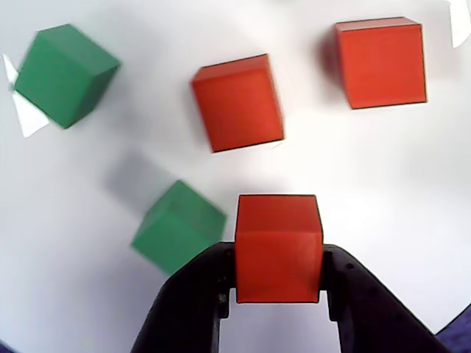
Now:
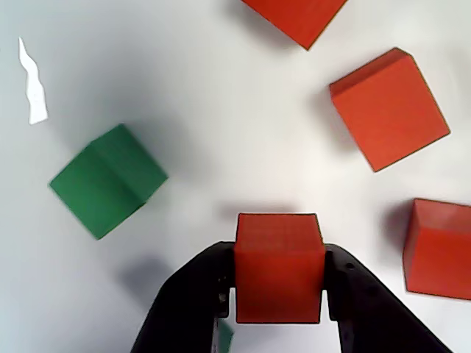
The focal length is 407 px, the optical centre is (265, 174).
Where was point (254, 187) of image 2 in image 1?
[219, 39]
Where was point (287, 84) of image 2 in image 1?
out of view
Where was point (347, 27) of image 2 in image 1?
out of view
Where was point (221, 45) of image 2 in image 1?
out of view
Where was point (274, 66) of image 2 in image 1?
out of view
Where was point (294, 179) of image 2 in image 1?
[254, 20]
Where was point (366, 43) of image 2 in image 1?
out of view
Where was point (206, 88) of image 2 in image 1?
out of view
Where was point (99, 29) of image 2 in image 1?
out of view
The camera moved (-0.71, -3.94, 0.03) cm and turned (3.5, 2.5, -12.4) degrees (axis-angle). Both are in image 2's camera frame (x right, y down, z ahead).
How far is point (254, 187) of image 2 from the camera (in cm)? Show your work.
Match in image 1: (219, 39)
Lens distortion: too large to triangulate
Depth ≈ 11.5 cm
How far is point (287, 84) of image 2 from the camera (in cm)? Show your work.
Match in image 1: out of view, so can't triangulate
Depth ≈ 10.3 cm
